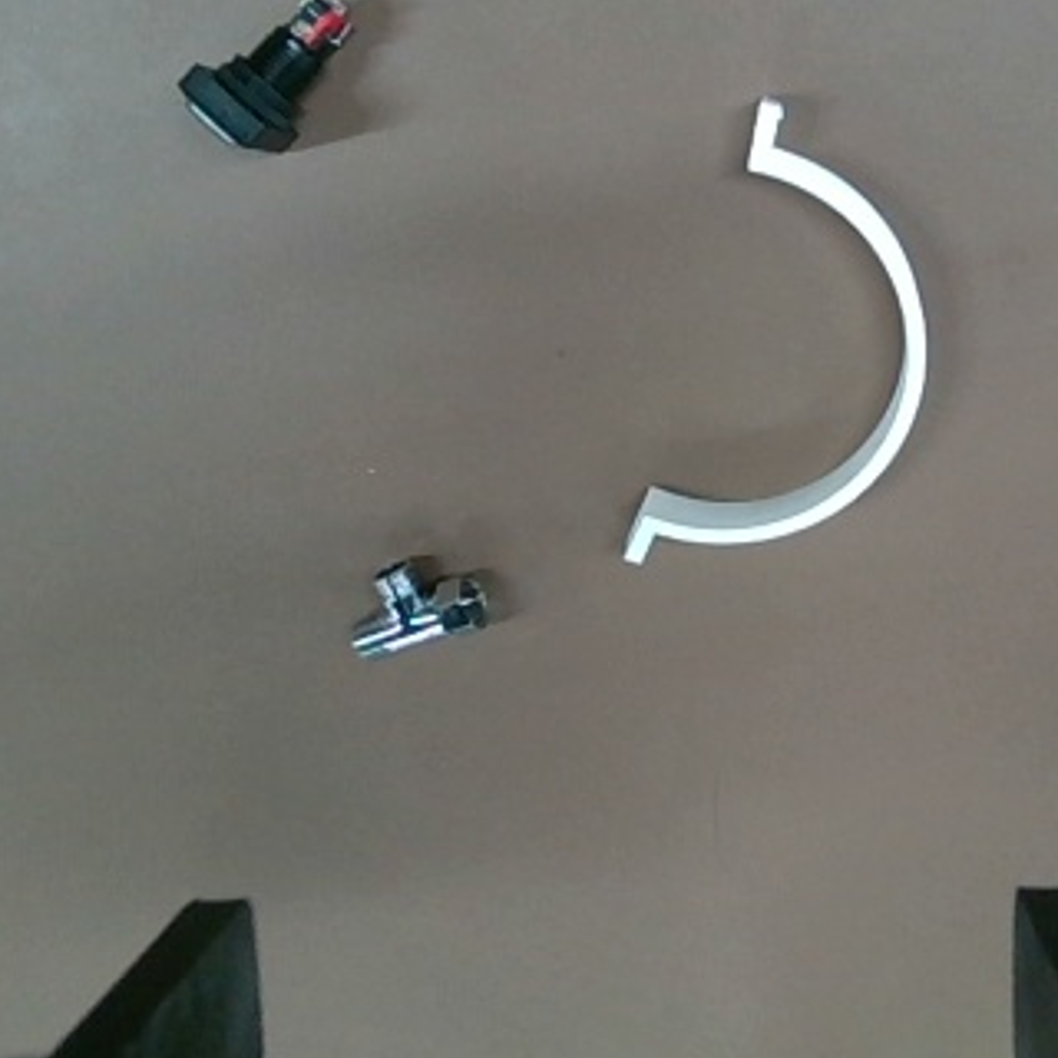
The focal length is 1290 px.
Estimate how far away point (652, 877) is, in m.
0.611
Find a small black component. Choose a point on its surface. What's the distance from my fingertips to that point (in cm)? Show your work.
Where the fingertips would meet: at (644, 922), depth: about 16.4 cm
Small black component: at (246, 100), depth: about 46.2 cm
Ahead = object depth - fingertip depth = 46.2 - 16.4 = 29.8 cm
Right of the fingertips: about -16.3 cm
Down from the fingertips: about -18.4 cm
Total distance = sqrt(ahead^2 + right^2 + down^2) = sqrt(29.8^2 + (-16.3)^2 + (-18.4)^2) = 38.6 cm
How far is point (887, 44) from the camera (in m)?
0.475
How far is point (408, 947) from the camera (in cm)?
63.7
